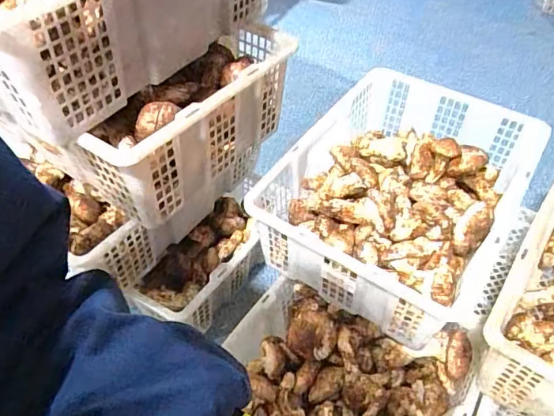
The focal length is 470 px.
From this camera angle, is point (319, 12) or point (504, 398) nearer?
point (504, 398)

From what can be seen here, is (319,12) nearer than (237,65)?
No

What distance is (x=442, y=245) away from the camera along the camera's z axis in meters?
0.728

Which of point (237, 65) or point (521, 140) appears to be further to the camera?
point (521, 140)

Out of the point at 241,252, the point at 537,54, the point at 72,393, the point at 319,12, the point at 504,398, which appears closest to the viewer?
the point at 72,393

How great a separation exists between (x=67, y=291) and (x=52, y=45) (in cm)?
27.6

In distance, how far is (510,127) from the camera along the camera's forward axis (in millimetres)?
864

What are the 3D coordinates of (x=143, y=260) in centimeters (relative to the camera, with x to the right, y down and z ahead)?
(-22.0, 8.7, 77.5)

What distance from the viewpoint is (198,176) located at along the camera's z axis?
2.287 feet

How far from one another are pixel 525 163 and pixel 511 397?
17.09 inches

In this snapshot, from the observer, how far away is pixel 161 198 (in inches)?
25.08

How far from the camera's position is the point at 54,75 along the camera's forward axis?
483mm

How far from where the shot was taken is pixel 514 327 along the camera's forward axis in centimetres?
67.6

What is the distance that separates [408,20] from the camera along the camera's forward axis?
5.683 feet

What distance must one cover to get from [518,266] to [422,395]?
264mm

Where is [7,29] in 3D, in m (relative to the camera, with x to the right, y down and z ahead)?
(-0.237, -0.157, 0.413)

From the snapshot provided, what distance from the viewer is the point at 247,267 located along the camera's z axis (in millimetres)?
947

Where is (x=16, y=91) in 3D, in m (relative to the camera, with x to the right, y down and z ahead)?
(-0.267, -0.120, 0.483)

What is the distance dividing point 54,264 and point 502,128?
0.816 metres

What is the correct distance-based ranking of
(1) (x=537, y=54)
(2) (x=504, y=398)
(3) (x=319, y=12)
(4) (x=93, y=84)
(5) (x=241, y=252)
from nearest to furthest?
(4) (x=93, y=84) < (2) (x=504, y=398) < (5) (x=241, y=252) < (1) (x=537, y=54) < (3) (x=319, y=12)

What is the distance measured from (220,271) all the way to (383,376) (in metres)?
0.319

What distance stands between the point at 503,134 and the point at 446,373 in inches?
17.76

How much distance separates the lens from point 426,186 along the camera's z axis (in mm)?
830
